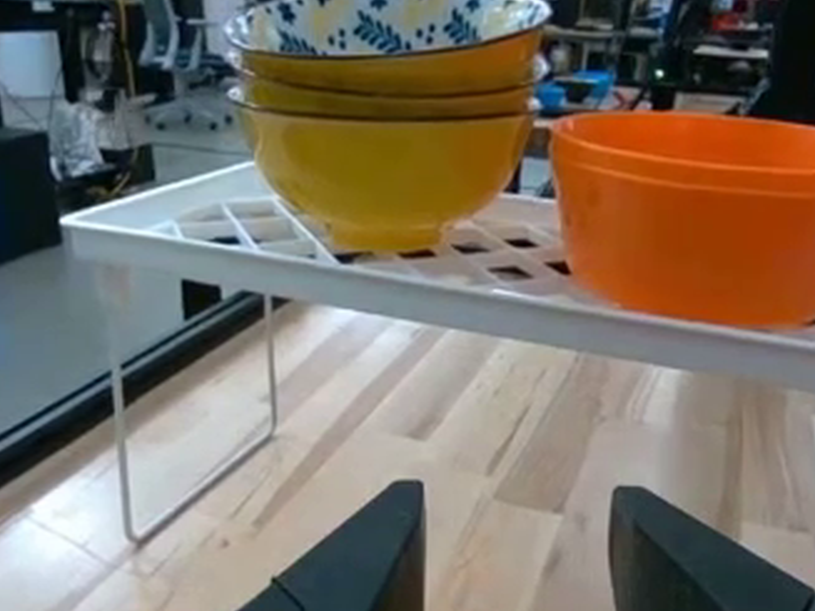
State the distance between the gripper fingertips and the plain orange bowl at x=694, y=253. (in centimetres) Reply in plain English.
Something like 15.6cm.
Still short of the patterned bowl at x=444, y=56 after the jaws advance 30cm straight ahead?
Nope
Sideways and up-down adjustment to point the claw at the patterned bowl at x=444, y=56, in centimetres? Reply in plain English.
1.6cm left and 6.7cm up, then it's aligned.
